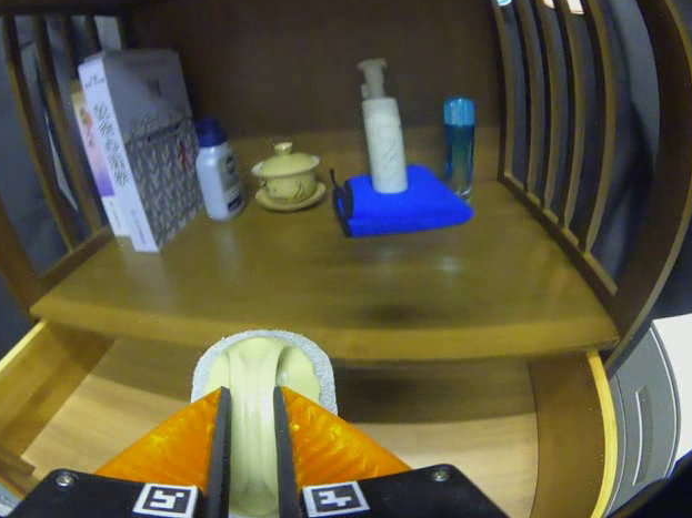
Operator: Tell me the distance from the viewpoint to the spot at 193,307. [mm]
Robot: 280mm
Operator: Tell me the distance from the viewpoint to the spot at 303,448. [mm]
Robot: 97mm
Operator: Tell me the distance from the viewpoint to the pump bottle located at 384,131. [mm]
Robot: 402mm
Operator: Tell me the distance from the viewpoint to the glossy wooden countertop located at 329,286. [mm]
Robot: 302mm
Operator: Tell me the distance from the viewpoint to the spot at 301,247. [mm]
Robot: 361mm
